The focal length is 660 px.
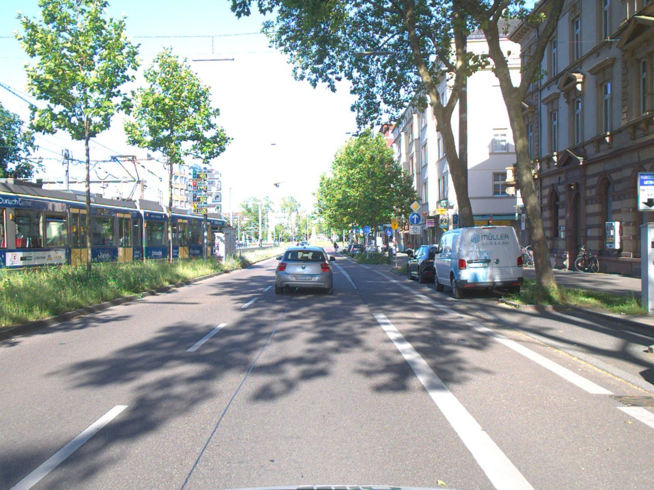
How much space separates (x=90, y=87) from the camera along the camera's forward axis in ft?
61.9

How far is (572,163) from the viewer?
31.3m

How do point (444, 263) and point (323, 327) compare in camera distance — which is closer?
point (323, 327)

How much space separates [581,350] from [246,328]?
5560mm

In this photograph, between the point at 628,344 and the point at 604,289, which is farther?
the point at 604,289

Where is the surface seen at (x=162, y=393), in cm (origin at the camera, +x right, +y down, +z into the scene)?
(-168, 145, 672)

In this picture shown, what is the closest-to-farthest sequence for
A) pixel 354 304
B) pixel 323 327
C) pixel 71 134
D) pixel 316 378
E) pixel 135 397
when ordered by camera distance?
1. pixel 135 397
2. pixel 316 378
3. pixel 323 327
4. pixel 354 304
5. pixel 71 134

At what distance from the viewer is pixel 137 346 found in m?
9.70

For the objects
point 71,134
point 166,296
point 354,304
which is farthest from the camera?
point 71,134

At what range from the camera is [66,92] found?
1774 centimetres

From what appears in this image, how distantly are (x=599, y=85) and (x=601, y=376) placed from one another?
24221 millimetres

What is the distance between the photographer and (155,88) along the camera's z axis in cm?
2708

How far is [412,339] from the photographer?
10591mm

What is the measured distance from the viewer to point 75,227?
25999 millimetres

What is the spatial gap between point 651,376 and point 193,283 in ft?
58.8

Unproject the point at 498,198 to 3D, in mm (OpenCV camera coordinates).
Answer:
(13942, -3625, 53901)

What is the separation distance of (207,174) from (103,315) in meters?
21.7

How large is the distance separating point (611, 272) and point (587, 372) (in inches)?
820

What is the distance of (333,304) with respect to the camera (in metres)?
16.3

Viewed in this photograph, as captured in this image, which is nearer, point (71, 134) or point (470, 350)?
point (470, 350)

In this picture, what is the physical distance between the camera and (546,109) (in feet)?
118

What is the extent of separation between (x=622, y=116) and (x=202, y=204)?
2027 centimetres

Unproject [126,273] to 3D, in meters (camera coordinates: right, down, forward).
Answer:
(-6.19, 0.84, 20.30)
